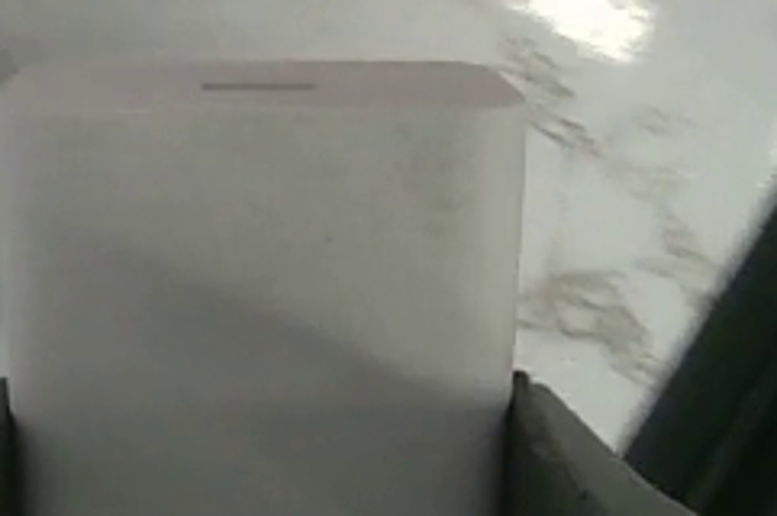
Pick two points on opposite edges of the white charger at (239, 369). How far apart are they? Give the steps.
Physical size ≈ 5.2 cm
Endpoints: (8, 369), (511, 369)
Size in pixels = 511 − 8 = 503 px
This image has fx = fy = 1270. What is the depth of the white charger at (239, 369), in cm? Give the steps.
Distance = focal length × physical size ÷ size in pixels = 1270 × 5.2 ÷ 503 = 13.1 cm
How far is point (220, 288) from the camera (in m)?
0.126
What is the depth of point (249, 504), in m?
0.132
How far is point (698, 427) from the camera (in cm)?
22.5
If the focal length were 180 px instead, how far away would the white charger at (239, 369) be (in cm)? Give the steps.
Distance = focal length × physical size ÷ size in pixels = 180 × 5.2 ÷ 503 = 1.9 cm
